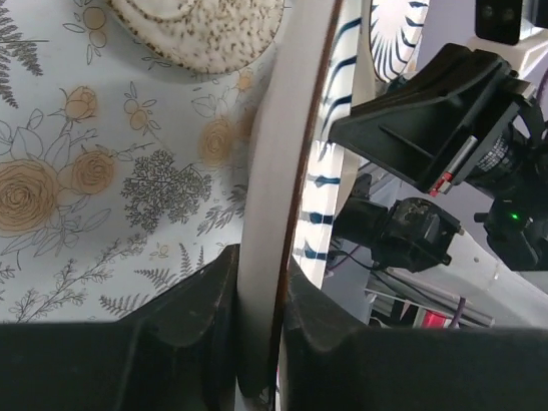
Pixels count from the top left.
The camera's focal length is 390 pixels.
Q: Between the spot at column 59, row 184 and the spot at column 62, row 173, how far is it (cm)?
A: 0.6 centimetres
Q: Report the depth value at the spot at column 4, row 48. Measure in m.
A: 0.167 metres
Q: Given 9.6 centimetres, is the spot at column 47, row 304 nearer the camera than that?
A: no
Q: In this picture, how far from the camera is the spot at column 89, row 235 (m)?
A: 0.234 metres
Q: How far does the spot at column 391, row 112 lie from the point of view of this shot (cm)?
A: 26.5 centimetres
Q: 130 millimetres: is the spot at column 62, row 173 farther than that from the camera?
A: yes
